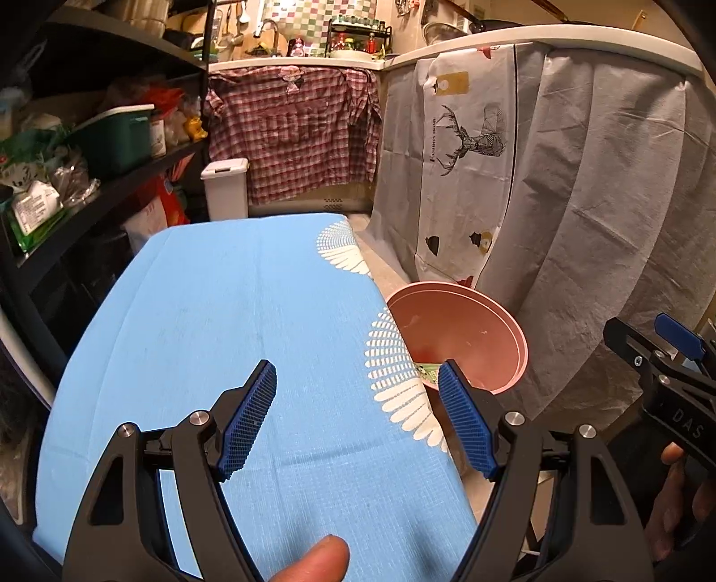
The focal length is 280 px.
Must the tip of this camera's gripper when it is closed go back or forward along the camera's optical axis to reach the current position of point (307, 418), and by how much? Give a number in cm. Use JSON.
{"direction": "forward", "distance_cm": 10.8}

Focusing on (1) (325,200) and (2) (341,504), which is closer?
(2) (341,504)

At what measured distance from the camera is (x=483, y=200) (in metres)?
0.556

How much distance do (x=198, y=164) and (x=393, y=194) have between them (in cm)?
89.7

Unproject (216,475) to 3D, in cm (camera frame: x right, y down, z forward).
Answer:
(-3.9, 5.0, 5.5)

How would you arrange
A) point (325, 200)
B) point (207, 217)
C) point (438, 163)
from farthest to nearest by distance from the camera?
point (325, 200), point (207, 217), point (438, 163)

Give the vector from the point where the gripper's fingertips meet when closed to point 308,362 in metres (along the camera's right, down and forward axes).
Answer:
(-0.055, 0.043, 0.163)

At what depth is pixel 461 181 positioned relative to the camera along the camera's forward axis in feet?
1.944

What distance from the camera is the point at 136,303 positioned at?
0.326 meters

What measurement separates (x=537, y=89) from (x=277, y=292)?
0.595 meters

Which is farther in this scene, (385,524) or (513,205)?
(513,205)

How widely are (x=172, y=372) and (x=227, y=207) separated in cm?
95.8

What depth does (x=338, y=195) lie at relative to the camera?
1411 mm

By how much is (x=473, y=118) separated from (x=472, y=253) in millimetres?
328

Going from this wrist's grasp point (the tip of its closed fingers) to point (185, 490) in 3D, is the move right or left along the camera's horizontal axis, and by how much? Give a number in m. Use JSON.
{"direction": "left", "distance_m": 0.041}

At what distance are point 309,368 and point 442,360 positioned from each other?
14.93 inches

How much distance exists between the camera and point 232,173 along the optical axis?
93.0cm

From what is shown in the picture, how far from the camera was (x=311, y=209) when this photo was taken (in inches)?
55.90

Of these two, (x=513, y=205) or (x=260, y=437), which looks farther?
(x=513, y=205)

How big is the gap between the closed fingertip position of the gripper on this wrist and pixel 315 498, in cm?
14.5

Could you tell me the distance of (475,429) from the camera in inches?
2.94

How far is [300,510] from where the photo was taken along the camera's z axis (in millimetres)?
165

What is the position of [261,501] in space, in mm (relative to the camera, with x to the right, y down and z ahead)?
(-79, 171, 166)

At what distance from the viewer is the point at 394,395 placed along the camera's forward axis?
26.5 cm

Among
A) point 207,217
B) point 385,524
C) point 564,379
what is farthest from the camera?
point 207,217

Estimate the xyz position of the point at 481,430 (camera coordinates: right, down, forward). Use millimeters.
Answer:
(38, 43, 71)

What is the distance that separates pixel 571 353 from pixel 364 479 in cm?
37.9
